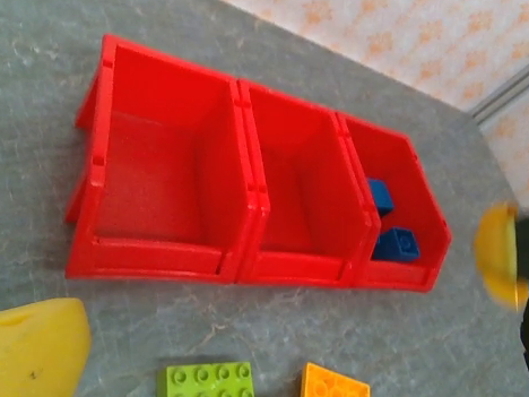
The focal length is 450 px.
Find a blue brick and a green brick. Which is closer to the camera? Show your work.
Blue brick: pixel (388, 206), depth ≈ 51.7 cm
Green brick: pixel (200, 390), depth ≈ 29.4 cm
Compare the depths: 29.4 < 51.7
Closer to the camera: green brick
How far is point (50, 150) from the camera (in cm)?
35.0
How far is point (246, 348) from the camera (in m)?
0.351
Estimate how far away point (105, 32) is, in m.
0.463
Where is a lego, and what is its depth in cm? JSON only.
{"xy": [332, 393], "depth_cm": 34.7}
